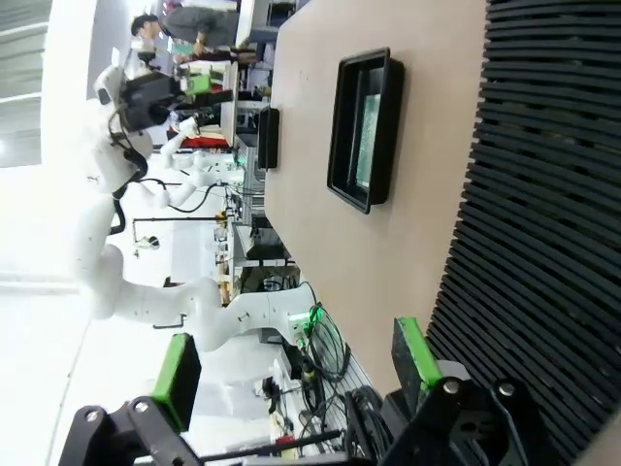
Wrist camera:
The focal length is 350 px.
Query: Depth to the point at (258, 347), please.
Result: 3.52 m
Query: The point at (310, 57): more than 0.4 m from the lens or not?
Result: Yes
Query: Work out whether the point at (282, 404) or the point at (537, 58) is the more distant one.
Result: The point at (282, 404)
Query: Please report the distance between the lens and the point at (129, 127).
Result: 0.51 m
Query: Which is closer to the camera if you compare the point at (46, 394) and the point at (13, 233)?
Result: The point at (46, 394)
